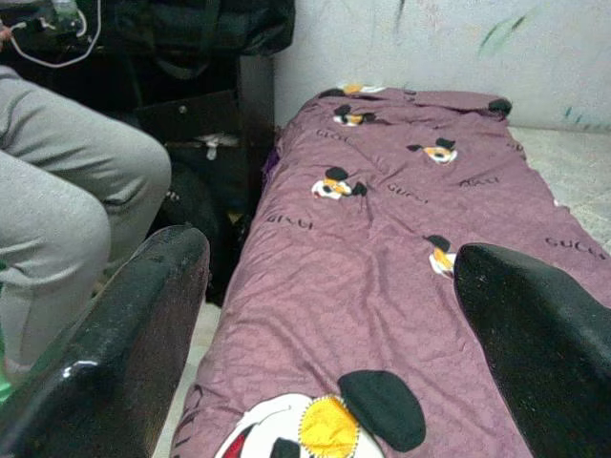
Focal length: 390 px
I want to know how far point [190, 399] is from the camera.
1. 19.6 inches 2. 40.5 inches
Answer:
1.
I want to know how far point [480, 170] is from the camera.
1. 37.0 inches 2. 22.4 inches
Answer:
1.
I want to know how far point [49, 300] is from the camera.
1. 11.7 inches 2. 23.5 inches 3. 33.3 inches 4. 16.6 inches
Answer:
2.
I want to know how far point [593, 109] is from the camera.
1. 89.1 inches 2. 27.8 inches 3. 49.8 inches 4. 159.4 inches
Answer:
3.
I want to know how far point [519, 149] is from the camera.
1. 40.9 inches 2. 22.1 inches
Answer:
1.
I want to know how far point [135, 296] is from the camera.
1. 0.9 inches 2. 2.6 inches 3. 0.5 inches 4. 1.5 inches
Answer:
2.
